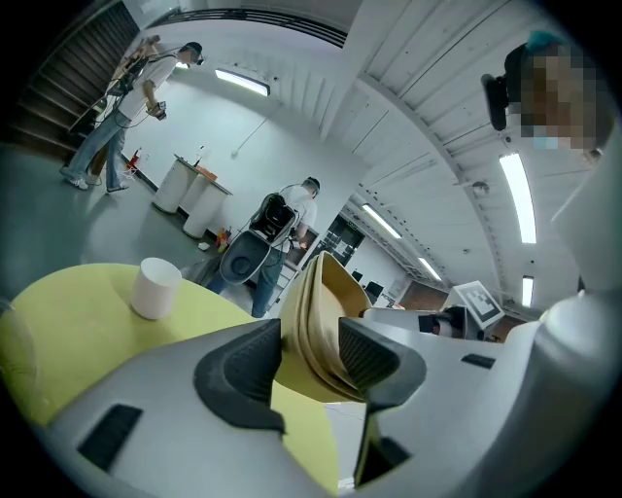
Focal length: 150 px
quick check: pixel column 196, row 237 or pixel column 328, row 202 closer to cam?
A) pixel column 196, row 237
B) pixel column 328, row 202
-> A
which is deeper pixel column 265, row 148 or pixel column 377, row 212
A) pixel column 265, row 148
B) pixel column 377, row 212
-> B
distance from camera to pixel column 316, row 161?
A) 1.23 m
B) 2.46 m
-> A
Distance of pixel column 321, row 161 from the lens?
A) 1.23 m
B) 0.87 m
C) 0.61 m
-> A
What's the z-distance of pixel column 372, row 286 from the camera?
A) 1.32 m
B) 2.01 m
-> B
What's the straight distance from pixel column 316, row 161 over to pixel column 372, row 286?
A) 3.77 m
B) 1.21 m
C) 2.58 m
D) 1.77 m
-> D
